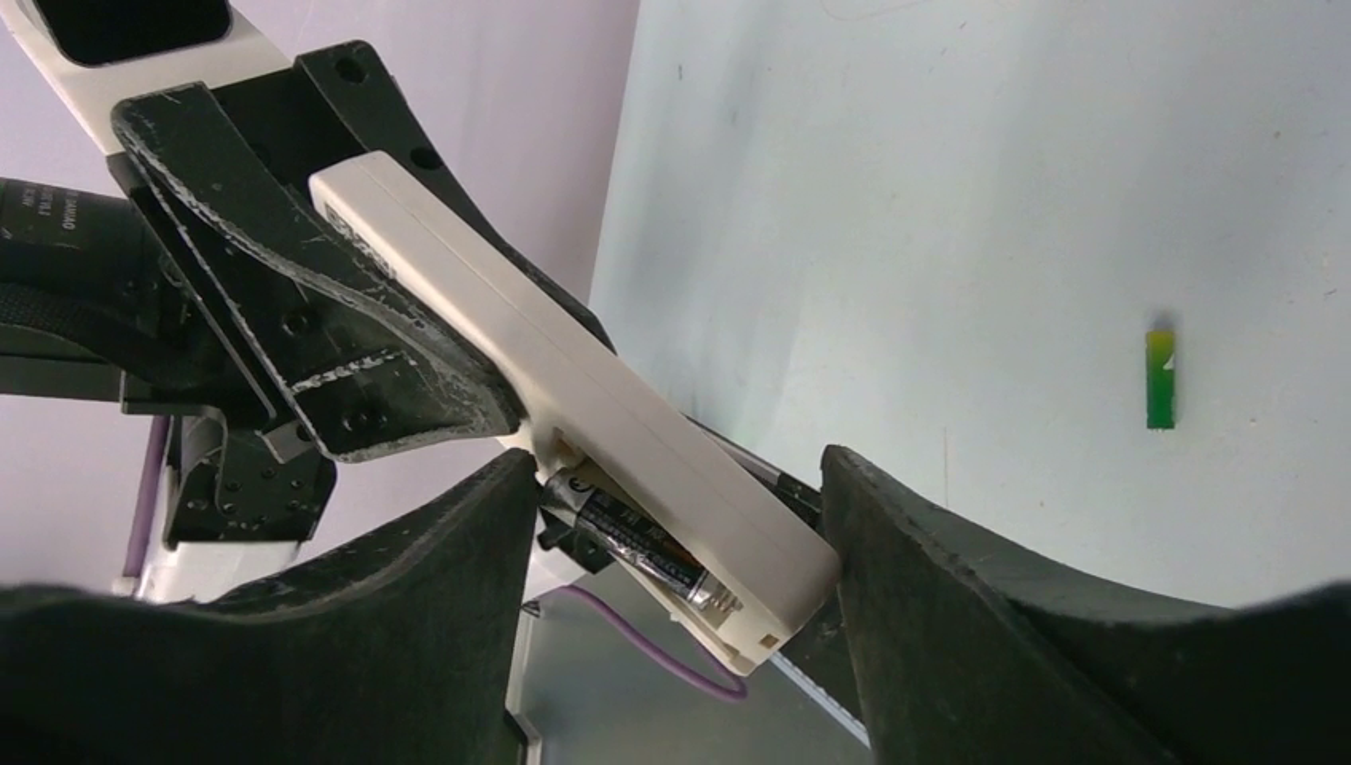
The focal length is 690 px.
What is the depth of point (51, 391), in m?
0.24
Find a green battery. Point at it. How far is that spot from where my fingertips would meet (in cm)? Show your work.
Where the fingertips would meet: at (678, 464), depth ≈ 14.9 cm
Green battery: at (1160, 346), depth ≈ 30.2 cm
Forward = object depth - fingertip depth = 30.2 - 14.9 = 15.3 cm
Right of the fingertips ≈ 21.4 cm
Down from the fingertips ≈ -3.4 cm
Total distance = √(forward² + right² + down²) = √(15.3² + 21.4² + (-3.4)²) = 26.5 cm
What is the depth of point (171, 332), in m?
0.24
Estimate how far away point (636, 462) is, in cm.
13.4
